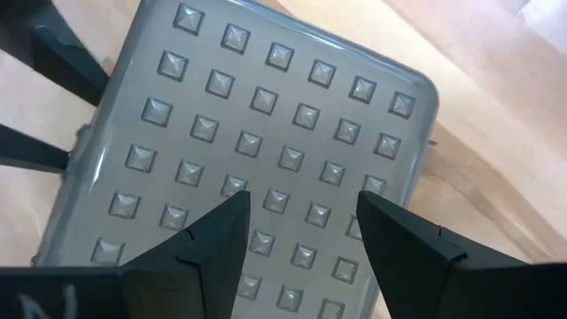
- Where in the image do you see the studded lid, and how far from the camera (in millimeters)? Format: JSON
- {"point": [275, 133], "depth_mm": 120}
- From the camera, how far is the spot at pixel (357, 159) in millimeters? Format: JSON
- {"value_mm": 126}
